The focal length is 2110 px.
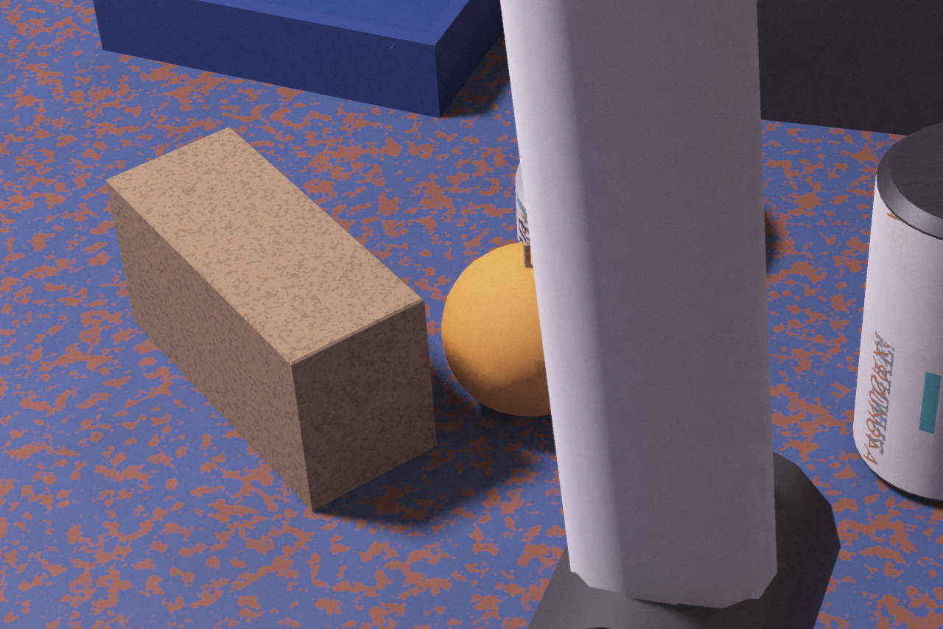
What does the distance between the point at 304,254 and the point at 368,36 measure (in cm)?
19.7

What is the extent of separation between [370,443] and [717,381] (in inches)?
10.72

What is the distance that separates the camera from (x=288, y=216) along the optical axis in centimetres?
76.4

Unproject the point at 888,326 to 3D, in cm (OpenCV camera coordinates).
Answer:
(13.8, 0.4, 70.1)

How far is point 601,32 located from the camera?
432mm

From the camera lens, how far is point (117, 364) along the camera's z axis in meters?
0.81

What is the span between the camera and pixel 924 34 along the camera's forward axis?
869 millimetres

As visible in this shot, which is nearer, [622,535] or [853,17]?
[622,535]

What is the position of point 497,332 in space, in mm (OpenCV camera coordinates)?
(9, 6, 743)

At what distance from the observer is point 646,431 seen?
1.641 feet

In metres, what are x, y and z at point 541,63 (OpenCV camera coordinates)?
(0.015, -0.053, 0.445)

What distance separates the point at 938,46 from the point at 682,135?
453 mm

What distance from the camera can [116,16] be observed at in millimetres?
969

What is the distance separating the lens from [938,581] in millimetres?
710

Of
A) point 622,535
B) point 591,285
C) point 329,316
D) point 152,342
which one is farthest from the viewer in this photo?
point 152,342

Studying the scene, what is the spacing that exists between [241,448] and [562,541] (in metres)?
0.13

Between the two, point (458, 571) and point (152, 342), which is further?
point (152, 342)

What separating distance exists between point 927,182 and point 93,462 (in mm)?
316

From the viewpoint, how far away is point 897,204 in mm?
673

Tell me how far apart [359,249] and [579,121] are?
30.7 cm

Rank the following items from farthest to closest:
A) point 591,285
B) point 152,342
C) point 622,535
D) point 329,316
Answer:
point 152,342
point 329,316
point 622,535
point 591,285

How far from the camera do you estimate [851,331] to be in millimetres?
808
